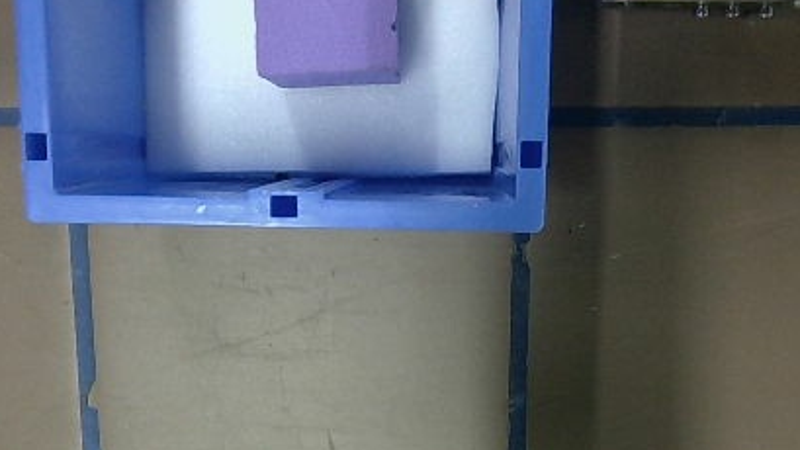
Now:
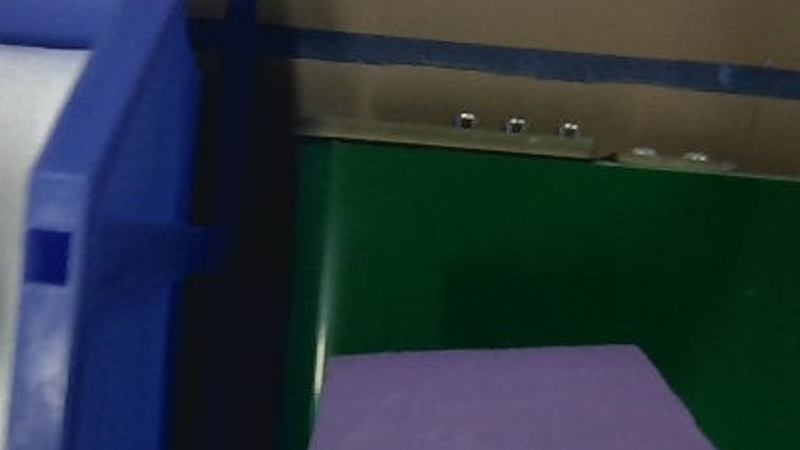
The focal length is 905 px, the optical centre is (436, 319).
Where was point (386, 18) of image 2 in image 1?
out of view
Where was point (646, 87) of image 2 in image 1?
out of view
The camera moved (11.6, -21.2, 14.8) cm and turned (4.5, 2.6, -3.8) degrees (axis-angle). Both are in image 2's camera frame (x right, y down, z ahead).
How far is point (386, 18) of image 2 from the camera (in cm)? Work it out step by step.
In image 1: out of view, so can't triangulate
Depth by eye ~ 30.0 cm
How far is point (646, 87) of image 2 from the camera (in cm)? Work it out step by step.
In image 1: out of view, so can't triangulate
Depth by eye ~ 30.3 cm
